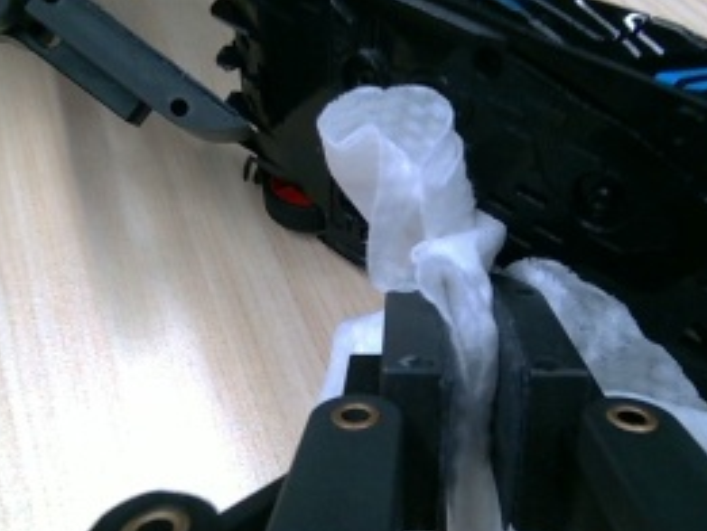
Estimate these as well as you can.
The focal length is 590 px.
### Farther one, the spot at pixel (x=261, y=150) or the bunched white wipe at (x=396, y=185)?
The spot at pixel (x=261, y=150).

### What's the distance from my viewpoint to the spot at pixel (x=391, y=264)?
0.099 metres.

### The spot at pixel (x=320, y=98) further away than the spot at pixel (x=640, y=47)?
Yes.

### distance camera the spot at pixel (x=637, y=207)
0.093 metres.

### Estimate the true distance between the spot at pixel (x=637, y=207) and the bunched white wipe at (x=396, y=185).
0.040 metres.

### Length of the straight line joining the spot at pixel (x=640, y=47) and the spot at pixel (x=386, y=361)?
0.052 metres.

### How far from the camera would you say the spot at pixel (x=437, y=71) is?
0.090 metres.

